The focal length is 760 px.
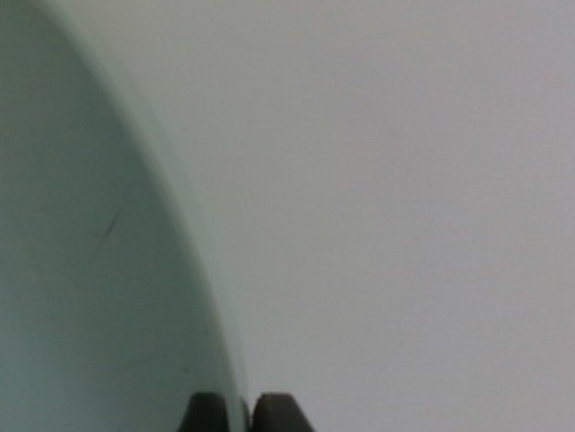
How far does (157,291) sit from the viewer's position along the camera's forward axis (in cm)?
15.3

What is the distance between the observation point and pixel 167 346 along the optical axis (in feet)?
0.500

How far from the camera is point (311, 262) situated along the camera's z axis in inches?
6.61

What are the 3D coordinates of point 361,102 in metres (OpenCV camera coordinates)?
(0.015, -0.023, 0.160)

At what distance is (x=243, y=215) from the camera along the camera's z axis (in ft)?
0.556

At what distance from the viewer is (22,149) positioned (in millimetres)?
151

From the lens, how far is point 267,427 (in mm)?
102

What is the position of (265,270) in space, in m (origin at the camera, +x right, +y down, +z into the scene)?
(-0.005, 0.012, 0.170)

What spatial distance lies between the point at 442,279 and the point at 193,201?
2.20 inches

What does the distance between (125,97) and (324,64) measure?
4.6 cm

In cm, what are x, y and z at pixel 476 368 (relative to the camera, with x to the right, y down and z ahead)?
(3.9, 3.2, 16.2)

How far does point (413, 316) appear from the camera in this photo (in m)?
0.164

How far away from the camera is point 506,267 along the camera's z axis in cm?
15.8

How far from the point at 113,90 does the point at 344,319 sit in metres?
0.071

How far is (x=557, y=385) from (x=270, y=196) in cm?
6.9

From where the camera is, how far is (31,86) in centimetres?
15.1

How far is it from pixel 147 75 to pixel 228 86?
0.019m

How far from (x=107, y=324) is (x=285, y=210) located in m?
0.046
